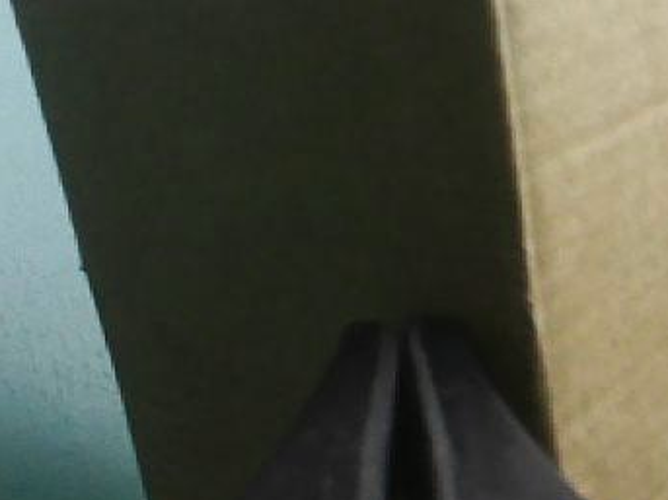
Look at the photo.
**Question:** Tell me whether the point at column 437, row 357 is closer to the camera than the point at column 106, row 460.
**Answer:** Yes

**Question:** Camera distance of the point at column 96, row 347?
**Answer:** ~464 mm

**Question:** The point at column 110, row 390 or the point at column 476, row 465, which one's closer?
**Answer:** The point at column 476, row 465

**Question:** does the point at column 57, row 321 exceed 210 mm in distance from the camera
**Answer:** Yes

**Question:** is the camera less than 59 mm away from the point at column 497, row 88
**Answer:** No

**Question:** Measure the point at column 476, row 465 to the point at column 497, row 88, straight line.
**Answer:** ~42 mm

